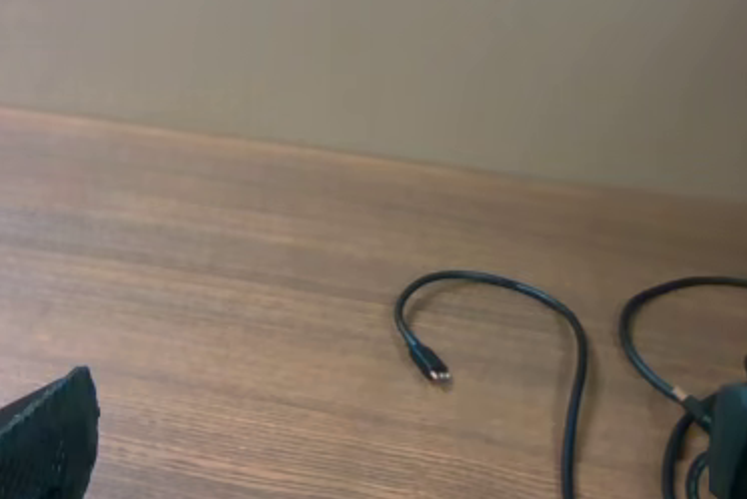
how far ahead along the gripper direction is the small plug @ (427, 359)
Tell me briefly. 22.7 centimetres in the pointing direction.
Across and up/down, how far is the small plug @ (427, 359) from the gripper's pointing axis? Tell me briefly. It's 0.6 centimetres right and 18.2 centimetres down.
